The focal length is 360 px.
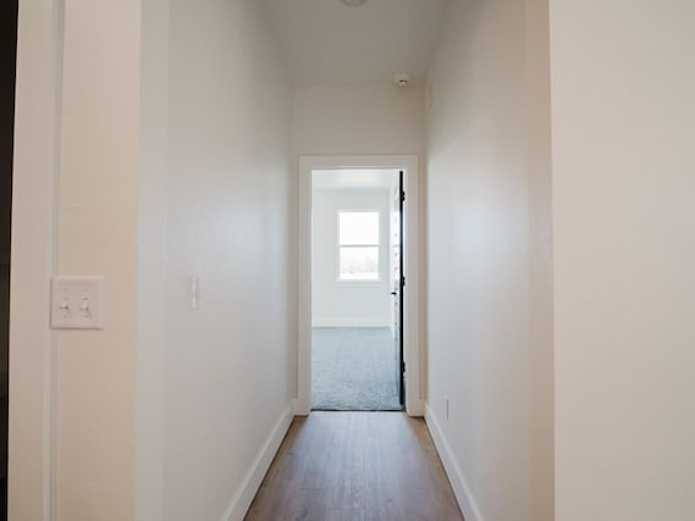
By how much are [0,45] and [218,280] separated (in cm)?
166

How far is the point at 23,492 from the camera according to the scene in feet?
2.64

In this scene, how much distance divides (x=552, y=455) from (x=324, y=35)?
261 cm

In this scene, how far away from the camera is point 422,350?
301 centimetres

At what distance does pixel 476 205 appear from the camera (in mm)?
1624

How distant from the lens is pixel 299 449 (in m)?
2.48

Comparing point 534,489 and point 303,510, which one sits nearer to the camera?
point 534,489

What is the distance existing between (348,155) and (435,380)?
1.92m

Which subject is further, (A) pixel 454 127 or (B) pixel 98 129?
(A) pixel 454 127

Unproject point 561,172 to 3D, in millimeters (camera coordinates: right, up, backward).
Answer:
(521, 214, -867)

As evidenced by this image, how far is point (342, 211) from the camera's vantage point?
7072 millimetres

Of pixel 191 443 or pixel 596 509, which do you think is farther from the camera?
pixel 191 443

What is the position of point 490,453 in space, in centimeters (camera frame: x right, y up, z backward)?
(58, -77, -144)

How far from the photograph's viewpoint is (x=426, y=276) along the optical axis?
2.94 m

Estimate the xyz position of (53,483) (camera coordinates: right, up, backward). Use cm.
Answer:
(-66, -50, -82)

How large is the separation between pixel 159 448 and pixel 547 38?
4.59 feet

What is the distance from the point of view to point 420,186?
3012mm

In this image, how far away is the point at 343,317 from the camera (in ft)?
23.3

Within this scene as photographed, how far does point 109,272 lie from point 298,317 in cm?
227

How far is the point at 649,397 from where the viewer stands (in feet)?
2.87

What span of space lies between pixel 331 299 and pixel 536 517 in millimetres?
6276

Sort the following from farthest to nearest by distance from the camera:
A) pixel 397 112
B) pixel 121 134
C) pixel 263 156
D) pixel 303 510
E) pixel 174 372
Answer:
pixel 397 112 → pixel 263 156 → pixel 303 510 → pixel 174 372 → pixel 121 134

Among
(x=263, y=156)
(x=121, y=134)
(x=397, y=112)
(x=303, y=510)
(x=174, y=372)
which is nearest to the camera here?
(x=121, y=134)
